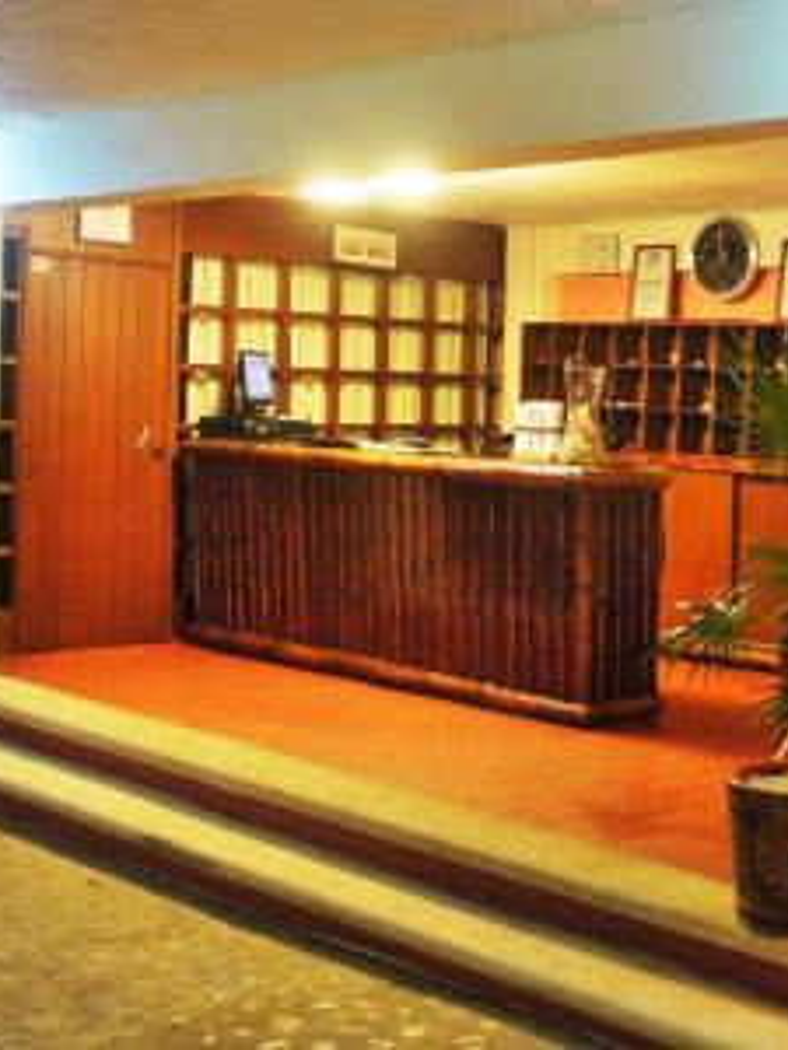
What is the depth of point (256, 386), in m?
8.547
